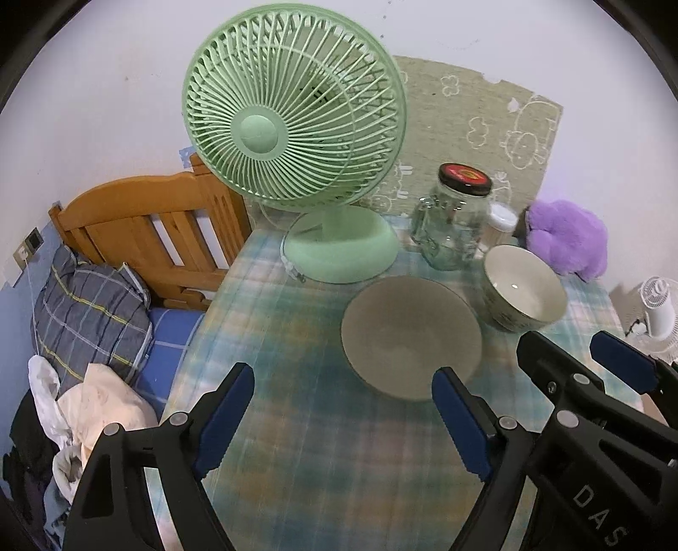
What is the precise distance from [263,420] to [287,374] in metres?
0.056

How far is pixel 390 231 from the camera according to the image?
0.386m

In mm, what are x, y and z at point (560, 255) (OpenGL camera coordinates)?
(378, 70, -328)

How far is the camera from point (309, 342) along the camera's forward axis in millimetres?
290

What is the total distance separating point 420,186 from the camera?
15.87 inches

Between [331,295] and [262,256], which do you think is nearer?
[331,295]

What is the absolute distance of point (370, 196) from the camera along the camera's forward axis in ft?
1.430

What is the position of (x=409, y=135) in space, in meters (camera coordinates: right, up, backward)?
(0.105, 0.248, -0.339)

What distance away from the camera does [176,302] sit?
2.517ft

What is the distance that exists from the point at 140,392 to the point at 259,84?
0.755m

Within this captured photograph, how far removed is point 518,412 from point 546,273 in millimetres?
185

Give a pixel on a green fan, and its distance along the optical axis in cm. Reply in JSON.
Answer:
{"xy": [296, 127], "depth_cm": 16.1}

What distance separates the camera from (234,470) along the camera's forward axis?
19.5 cm

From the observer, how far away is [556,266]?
1.128 ft

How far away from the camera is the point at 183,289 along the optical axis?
2.382 ft

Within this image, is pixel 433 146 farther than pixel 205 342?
Yes

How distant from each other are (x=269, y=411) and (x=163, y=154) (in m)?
0.527

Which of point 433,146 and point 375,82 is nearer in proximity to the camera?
point 375,82
